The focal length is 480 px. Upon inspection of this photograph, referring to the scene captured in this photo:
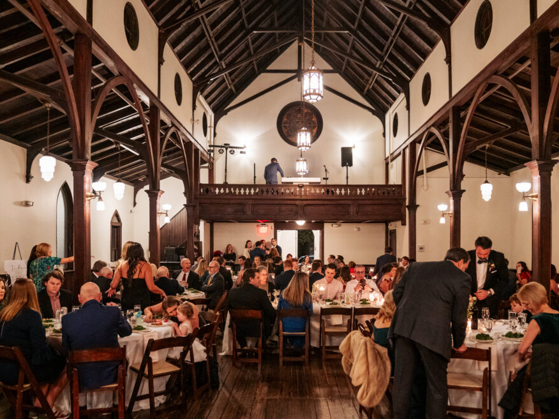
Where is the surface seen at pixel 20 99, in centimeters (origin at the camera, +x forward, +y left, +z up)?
(970, 514, 218)

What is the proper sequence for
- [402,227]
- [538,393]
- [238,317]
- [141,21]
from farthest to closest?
[402,227] > [141,21] > [238,317] > [538,393]

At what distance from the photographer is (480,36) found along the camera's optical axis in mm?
9245

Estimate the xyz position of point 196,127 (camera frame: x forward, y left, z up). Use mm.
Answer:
(15689, 2698, 2674)

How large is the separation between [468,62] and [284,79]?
10279 mm

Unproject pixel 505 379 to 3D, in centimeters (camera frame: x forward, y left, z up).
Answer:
(455, -217, -164)

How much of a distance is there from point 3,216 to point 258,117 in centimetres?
1086

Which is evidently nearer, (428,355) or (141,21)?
(428,355)

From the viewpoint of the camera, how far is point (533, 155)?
22.1 feet

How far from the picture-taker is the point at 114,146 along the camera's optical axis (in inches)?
572

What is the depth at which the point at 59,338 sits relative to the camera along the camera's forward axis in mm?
5070

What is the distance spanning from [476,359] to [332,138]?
51.3 feet

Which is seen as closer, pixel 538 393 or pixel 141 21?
pixel 538 393

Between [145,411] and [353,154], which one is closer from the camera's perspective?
[145,411]

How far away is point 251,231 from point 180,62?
7.37m

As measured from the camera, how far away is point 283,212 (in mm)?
16020

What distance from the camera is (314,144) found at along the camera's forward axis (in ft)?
62.5

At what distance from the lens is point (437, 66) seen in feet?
39.3

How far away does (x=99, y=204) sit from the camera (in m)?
12.1

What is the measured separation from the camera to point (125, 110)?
12653 millimetres

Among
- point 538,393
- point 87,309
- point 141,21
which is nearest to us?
point 538,393

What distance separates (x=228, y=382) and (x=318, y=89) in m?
5.79

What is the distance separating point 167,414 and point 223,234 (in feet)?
45.7
